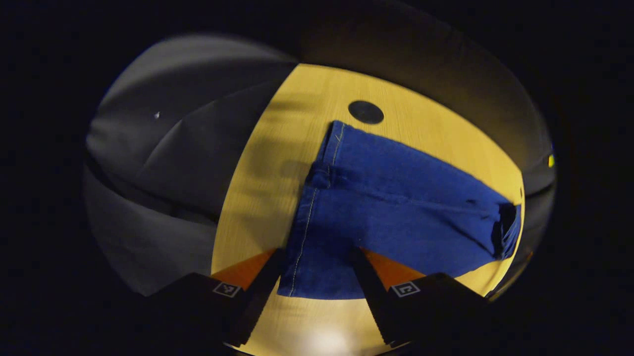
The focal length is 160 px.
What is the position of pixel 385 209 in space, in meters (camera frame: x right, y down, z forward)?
(0.075, 0.036, 0.160)

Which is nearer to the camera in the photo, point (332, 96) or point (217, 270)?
point (217, 270)

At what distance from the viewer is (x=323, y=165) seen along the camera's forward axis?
170 millimetres

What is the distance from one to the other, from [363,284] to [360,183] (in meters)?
0.115

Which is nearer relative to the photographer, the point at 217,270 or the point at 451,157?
the point at 217,270

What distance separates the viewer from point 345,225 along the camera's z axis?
0.152m

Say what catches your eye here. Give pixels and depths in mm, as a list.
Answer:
- jeans (396,207): 161 mm

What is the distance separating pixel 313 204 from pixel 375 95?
230 mm

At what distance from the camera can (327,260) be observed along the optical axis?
13.6 centimetres

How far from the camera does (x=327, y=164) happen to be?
0.171 m

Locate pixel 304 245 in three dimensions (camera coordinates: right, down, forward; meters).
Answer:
(-0.011, 0.071, 0.141)

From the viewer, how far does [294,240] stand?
0.143 meters

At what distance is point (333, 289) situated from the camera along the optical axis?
124 mm

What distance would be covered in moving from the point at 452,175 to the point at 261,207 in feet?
0.910

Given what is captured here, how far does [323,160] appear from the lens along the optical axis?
173mm

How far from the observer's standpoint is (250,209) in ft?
0.502

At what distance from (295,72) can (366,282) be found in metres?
0.351
